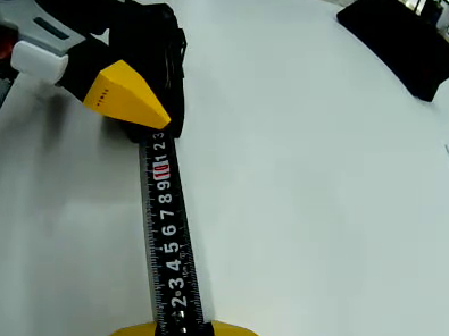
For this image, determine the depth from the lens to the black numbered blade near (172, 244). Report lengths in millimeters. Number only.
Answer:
112
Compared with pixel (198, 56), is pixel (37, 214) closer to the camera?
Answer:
Yes.
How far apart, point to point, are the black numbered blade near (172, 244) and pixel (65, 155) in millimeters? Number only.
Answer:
123
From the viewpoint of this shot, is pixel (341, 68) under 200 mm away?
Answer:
No.
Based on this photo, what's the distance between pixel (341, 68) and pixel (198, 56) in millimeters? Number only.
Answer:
167
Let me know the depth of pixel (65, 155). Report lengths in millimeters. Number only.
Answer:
162
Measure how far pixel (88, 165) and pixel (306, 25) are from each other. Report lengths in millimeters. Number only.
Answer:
361
